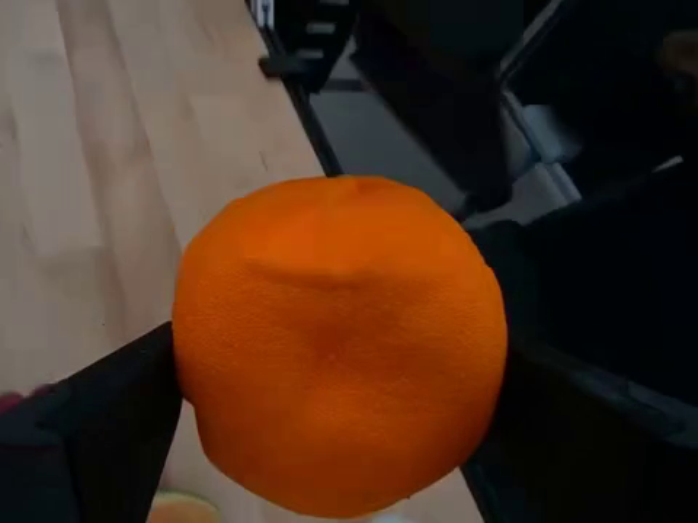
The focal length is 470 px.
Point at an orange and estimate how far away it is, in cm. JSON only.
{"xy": [341, 329], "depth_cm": 8.1}
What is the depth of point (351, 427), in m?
0.082
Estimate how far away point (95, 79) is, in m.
0.392
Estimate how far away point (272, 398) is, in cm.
8.4
